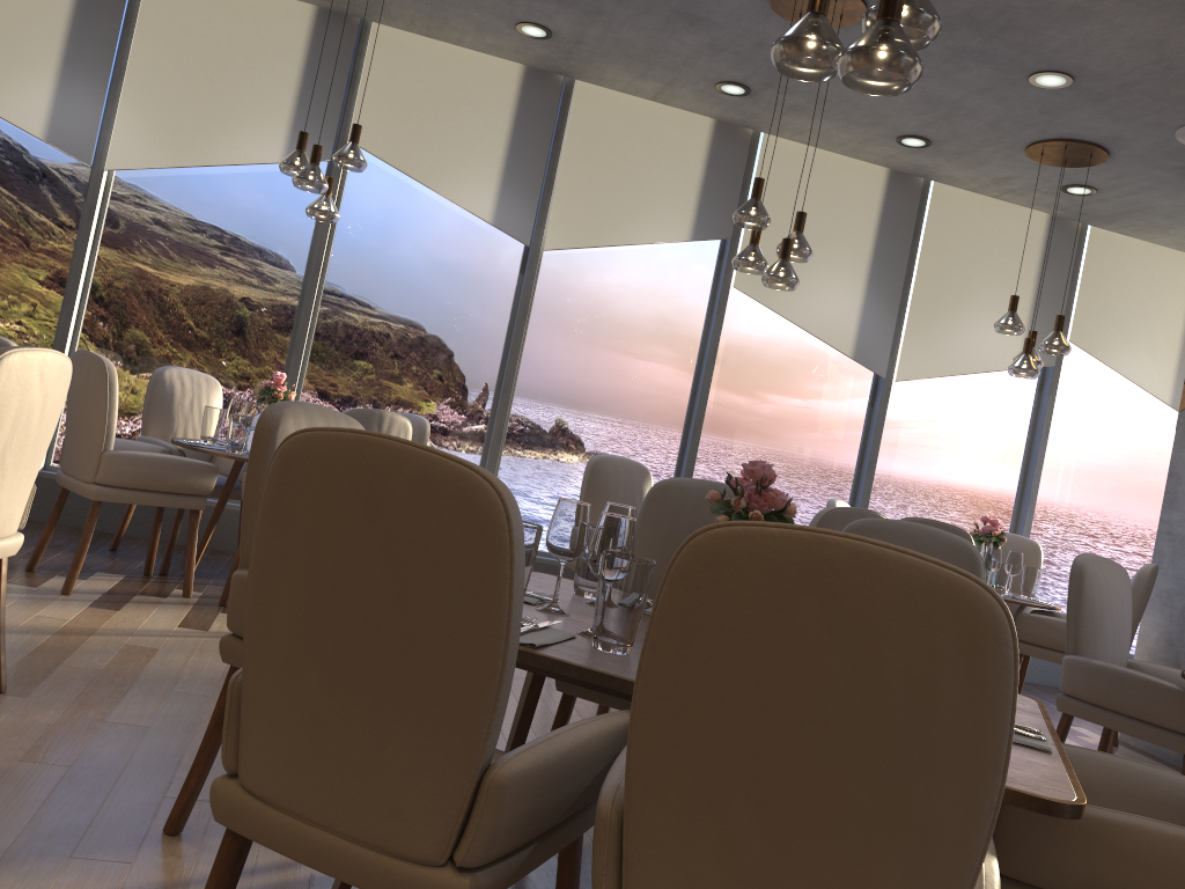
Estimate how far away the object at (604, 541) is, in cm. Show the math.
Endpoints: (616, 503), (576, 589)
Real span ≈ 18.8 cm
Apparent span = sqrt((616 - 576)^2 + (589 - 503)^2) = 95 px
Focal length ≈ 1030 px
Depth = focal length * real span / apparent span = 1030 * 18.8 / 95 = 203.8 cm
